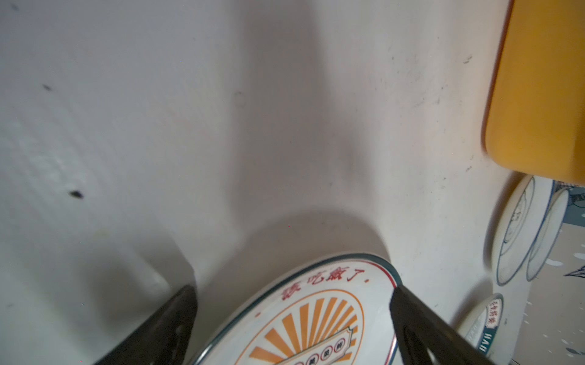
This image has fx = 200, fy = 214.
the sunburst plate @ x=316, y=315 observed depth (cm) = 12.5
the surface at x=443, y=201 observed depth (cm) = 18.6
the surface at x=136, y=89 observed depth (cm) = 6.6
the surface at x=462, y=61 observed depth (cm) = 14.8
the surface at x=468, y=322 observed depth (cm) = 28.8
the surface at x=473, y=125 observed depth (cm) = 17.9
